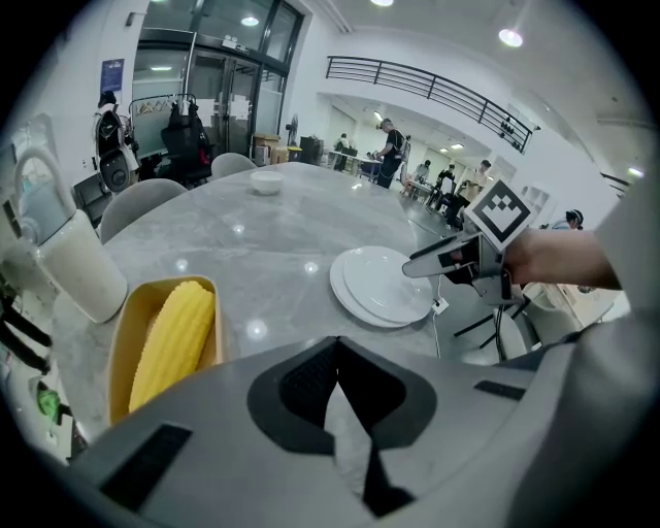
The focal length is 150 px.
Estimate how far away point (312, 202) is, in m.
0.433
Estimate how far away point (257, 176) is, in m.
0.390
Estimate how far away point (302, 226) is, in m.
0.330
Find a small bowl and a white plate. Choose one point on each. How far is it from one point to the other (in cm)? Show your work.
Small bowl: pixel (266, 182), depth ≈ 36.9 cm
White plate: pixel (374, 277), depth ≈ 24.4 cm
Offset across the image ≈ 34.2 cm
Depth offset = 36.9 − 24.4 = 12.5 cm
Straight-line distance = √(offset across the image² + depth offset²) = √(34.2² + 12.5²) = 36.4 cm
